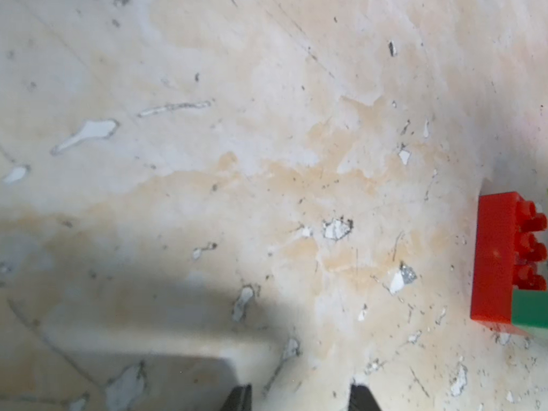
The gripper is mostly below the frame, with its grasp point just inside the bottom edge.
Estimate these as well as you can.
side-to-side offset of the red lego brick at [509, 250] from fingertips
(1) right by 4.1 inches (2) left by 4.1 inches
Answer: (1) right by 4.1 inches
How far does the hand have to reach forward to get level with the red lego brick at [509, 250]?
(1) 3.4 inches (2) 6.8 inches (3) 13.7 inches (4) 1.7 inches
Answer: (1) 3.4 inches
